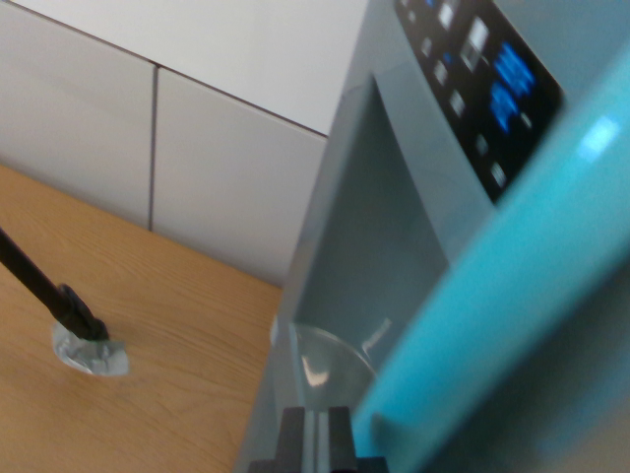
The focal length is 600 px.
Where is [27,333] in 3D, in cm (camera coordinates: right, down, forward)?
(-25.4, 7.9, 52.7)

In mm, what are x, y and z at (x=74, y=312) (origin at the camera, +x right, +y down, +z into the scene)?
(-191, 55, 473)

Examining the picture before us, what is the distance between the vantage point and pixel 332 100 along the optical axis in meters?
0.488

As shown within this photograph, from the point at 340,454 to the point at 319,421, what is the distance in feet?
0.076

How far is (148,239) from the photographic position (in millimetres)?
642

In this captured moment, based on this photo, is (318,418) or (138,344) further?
(138,344)

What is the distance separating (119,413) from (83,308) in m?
0.094

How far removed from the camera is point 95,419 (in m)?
0.496

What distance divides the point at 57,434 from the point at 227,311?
0.619 ft

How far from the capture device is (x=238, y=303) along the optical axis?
0.617m

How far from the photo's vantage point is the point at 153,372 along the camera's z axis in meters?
0.538

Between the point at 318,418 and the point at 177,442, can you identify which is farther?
the point at 177,442

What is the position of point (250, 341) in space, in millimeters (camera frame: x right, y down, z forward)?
(-68, 97, 590)

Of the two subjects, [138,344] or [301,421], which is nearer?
[301,421]

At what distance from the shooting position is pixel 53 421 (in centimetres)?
48.5

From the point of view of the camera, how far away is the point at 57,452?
46.9 cm

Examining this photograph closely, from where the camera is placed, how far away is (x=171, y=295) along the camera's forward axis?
60.0cm

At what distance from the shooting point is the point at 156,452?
49.1 cm

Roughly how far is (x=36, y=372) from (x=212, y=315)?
6.37 inches

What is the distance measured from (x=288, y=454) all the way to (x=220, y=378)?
44.7 centimetres

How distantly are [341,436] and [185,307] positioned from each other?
0.485 meters
